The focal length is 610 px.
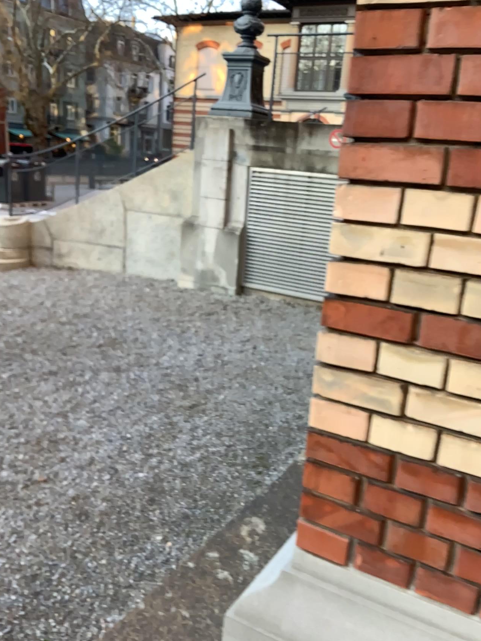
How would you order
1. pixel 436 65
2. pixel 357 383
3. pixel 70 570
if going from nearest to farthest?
pixel 436 65 → pixel 357 383 → pixel 70 570

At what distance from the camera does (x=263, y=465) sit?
3527 millimetres

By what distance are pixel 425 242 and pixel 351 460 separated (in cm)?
45

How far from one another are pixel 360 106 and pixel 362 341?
425mm

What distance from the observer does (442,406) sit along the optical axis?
1.10 m

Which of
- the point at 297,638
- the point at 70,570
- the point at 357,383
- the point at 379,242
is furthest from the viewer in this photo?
the point at 70,570

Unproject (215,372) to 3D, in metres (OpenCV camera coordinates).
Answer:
(-0.21, 0.42, 4.96)

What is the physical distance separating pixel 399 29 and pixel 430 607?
42.0 inches

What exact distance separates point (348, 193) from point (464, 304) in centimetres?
28

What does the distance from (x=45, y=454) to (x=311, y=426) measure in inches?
103

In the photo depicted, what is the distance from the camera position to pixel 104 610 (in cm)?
231

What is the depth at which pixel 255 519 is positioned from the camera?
294 cm

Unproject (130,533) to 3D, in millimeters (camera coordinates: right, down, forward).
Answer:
(-508, 984, 2795)

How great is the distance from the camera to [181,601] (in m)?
2.36

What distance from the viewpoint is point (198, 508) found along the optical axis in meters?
3.04

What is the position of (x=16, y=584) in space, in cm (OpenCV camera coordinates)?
(-89, 105, 242)

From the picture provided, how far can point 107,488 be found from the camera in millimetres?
3153

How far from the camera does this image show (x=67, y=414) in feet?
13.1

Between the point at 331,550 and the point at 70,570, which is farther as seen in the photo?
the point at 70,570

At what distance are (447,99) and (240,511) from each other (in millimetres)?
2443

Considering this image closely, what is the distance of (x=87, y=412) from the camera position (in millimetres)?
4061

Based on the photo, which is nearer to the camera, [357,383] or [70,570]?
[357,383]

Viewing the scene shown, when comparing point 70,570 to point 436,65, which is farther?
point 70,570
